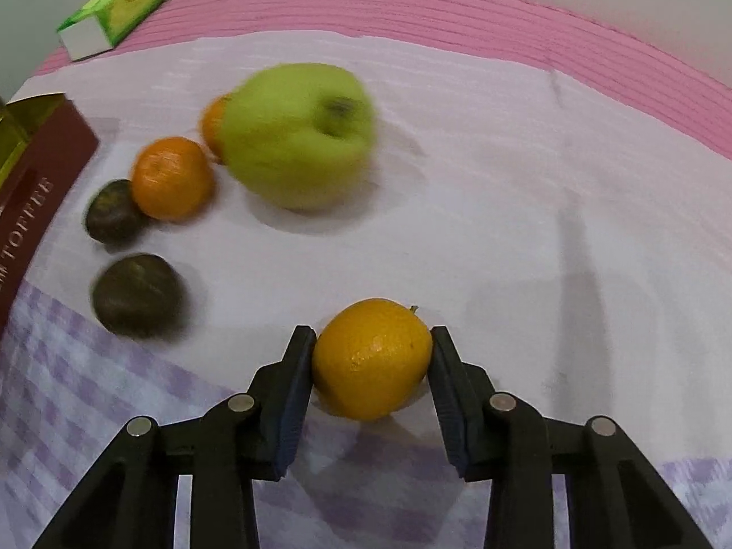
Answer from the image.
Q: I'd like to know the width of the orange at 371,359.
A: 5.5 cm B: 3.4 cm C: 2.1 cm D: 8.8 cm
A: B
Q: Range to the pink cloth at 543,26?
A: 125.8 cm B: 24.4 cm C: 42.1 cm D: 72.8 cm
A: B
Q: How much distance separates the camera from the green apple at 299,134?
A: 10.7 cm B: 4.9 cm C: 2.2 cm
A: A
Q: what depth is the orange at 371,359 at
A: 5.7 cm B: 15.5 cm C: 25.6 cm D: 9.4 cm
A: D
